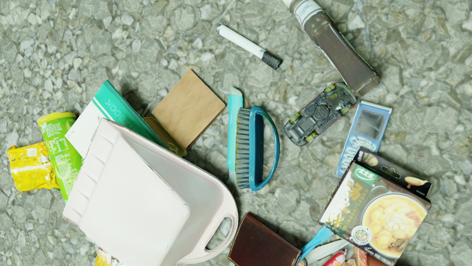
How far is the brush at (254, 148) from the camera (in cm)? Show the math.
Opposite edges: (256, 105), (254, 191)
Actual span parallel to the image plane ≈ 14.3 cm
Span in pixels = √((256 - 254)² + (191 - 105)²) = 86 px
Focal length ≈ 340 px
Depth = focal length · actual span / span in pixels = 340 · 14.3 / 86 = 56.5 cm
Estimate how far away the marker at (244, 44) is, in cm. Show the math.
Opposite edges: (217, 26), (279, 65)
Actual span parallel to the image plane ≈ 12.6 cm
Span in pixels = √((279 - 217)² + (65 - 26)²) = 73 px
Depth = focal length · actual span / span in pixels = 340 · 12.6 / 73 = 58.7 cm
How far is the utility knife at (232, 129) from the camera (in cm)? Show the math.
Opposite edges: (235, 87), (235, 183)
Actual span parallel to the image plane ≈ 17.0 cm
Span in pixels = 183 - 87 = 96 px
Depth = focal length · actual span / span in pixels = 340 · 17.0 / 96 = 60.2 cm
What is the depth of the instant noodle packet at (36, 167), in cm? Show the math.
Opposite edges: (41, 141), (50, 189)
Actual span parallel to the image plane ≈ 10.5 cm
Span in pixels = √((50 - 41)² + (189 - 141)²) = 49 px
Depth = focal length · actual span / span in pixels = 340 · 10.5 / 49 = 72.9 cm
